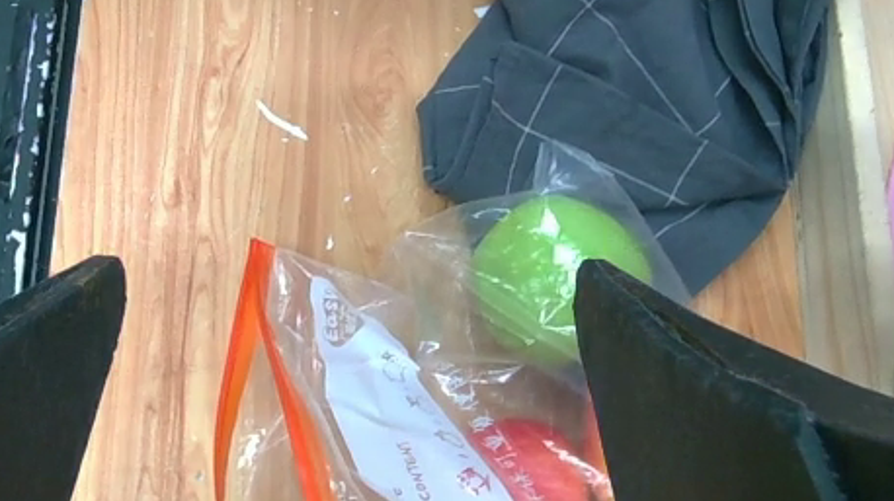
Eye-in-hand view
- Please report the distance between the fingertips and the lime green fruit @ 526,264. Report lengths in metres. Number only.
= 0.191
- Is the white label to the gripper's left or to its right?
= right
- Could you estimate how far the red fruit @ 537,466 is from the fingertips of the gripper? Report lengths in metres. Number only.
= 0.179
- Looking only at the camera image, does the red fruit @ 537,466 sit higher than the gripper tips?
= no
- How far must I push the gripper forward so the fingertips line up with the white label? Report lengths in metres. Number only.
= 0.024
